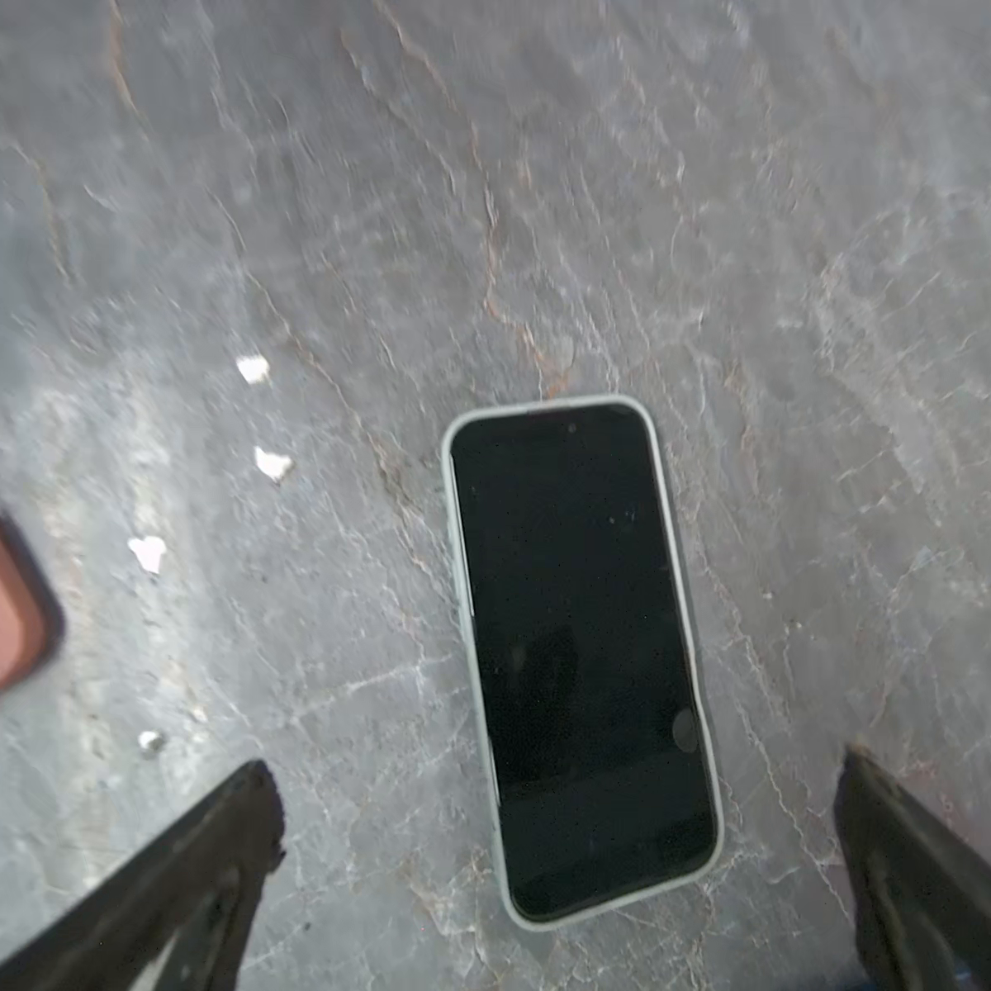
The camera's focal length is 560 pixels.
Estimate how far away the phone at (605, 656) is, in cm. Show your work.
True size ≈ 7.5 cm
Endpoints: (472, 676), (692, 644)
Size in pixels = sqrt((692 - 472)^2 + (676 - 644)^2) = 222 px
Depth = focal length * true size / size in pixels = 560 * 7.5 / 222 = 18.9 cm
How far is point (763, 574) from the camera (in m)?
0.212
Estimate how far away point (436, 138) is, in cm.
20.8
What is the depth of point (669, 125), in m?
0.233
